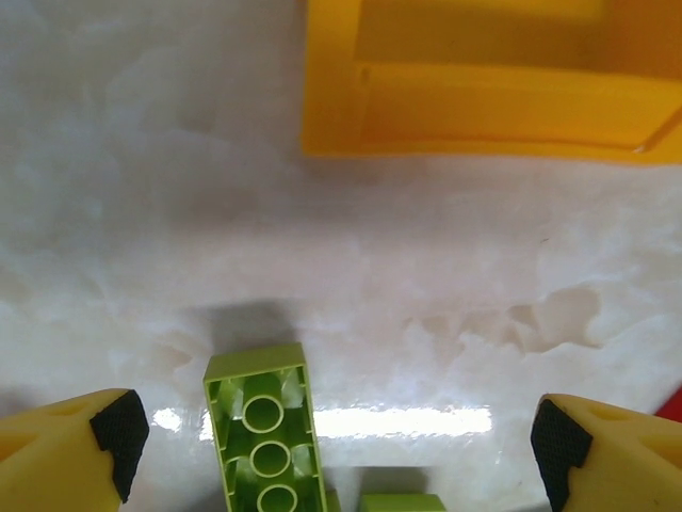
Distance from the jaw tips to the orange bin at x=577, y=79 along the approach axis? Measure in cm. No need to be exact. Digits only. 5
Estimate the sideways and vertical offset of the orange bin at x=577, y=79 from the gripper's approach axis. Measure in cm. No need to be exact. 6 to the right / 7 up
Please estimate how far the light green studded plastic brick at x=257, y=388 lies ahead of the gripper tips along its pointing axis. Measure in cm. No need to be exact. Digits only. 3
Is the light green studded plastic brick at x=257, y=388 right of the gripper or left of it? left
